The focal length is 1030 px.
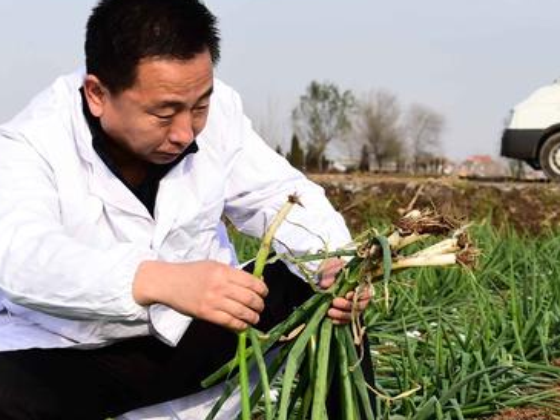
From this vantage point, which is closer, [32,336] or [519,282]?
[32,336]

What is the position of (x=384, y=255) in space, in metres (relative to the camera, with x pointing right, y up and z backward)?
(0.14, -0.06, -1.42)

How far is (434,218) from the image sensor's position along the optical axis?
4.75 feet

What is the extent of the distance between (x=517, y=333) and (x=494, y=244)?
6.17ft

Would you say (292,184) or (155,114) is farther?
(292,184)

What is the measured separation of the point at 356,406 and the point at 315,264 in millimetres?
352

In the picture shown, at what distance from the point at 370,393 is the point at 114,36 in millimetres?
790

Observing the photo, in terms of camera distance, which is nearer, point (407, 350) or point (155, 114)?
point (155, 114)

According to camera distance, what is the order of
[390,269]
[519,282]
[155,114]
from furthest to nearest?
1. [519,282]
2. [155,114]
3. [390,269]

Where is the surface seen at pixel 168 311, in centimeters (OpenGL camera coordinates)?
(-18, -17, -171)

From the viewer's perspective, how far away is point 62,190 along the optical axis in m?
1.87

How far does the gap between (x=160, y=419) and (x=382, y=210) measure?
216 inches

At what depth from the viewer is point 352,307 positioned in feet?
4.83

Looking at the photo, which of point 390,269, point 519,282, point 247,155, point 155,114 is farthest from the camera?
point 519,282

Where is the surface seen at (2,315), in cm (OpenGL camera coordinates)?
(-50, -19, -195)

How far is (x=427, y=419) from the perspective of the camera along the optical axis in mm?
2101

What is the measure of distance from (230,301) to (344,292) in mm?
166

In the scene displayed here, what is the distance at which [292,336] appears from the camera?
4.85 ft

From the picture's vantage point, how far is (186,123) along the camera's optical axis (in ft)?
5.70

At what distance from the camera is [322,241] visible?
1.79 metres

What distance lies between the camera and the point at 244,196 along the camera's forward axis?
2.07 m

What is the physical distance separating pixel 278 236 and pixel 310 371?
49 cm

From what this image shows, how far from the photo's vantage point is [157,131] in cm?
174
